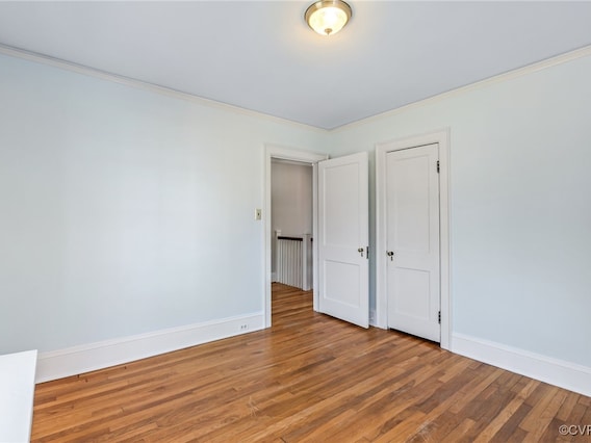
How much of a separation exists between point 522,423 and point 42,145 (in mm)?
3901

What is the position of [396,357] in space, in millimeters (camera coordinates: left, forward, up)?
(-947, 2850, -1269)

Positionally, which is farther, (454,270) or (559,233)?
(454,270)

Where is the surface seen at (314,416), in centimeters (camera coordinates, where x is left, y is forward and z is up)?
(-12, 196, -126)

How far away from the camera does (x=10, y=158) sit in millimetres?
2222

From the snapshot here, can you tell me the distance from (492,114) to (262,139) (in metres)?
2.32

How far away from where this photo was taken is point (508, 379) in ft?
8.08

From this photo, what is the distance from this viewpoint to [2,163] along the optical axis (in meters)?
2.19

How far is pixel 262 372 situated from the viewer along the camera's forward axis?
2.54m

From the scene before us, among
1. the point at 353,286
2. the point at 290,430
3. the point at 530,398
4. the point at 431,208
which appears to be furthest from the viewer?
the point at 353,286

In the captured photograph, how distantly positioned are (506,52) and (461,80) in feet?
1.51

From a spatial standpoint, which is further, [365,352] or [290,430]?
[365,352]

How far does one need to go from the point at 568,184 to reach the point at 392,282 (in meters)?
1.81

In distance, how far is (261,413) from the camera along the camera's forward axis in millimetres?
1996

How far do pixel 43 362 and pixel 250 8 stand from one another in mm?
2963

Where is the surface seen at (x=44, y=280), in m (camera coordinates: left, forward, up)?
(1.96, 2.34, -0.46)

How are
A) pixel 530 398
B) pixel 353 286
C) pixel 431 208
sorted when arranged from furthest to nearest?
pixel 353 286 > pixel 431 208 > pixel 530 398

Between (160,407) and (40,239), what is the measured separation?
1.57 m

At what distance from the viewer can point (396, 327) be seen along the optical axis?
11.4 ft

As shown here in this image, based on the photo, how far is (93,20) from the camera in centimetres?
193

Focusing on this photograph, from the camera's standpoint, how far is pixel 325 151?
4264 mm

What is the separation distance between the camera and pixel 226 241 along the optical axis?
10.9 ft
